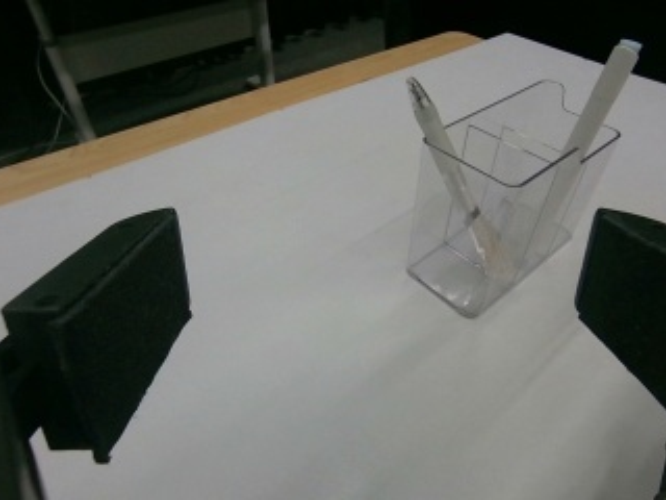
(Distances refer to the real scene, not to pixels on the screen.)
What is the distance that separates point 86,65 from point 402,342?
67.05 inches

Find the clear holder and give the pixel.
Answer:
[502,209]

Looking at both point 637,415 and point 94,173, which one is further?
point 94,173

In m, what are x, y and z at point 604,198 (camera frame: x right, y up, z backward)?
(0.231, 0.043, -0.373)

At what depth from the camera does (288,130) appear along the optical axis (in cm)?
46.1

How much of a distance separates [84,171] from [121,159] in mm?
36

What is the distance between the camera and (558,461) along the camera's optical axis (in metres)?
0.218

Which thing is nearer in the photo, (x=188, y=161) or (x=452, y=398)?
(x=452, y=398)

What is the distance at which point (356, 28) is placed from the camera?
2698 millimetres

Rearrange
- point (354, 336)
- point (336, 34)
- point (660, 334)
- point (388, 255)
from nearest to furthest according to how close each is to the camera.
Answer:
point (660, 334), point (354, 336), point (388, 255), point (336, 34)

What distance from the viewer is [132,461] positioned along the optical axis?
8.81 inches

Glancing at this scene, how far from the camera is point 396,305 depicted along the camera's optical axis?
293mm

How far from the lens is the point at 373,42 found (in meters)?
2.518

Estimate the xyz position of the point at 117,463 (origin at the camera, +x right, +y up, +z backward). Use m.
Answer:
(-0.105, -0.104, -0.224)

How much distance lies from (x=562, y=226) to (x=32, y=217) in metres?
0.401

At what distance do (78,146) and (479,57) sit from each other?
0.504 m

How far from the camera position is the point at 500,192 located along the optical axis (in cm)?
21.8

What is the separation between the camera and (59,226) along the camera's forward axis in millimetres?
357
